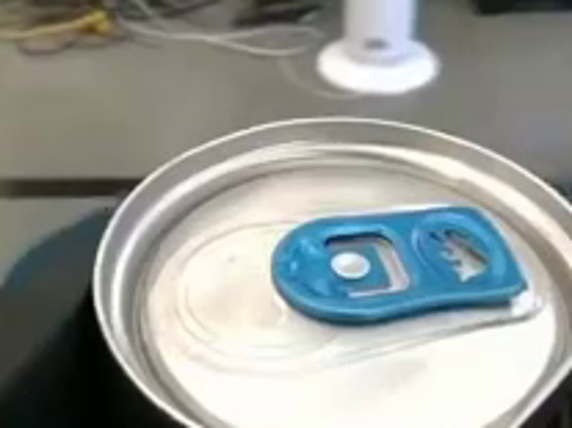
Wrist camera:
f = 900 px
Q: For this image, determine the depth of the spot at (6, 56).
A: 230.4 cm.
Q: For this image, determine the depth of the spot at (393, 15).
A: 210.0 cm.
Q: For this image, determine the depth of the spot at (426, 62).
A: 218.1 cm.
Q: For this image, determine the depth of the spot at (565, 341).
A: 8.8 cm.
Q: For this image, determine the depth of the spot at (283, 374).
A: 8.4 cm.
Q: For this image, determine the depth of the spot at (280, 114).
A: 205.7 cm.
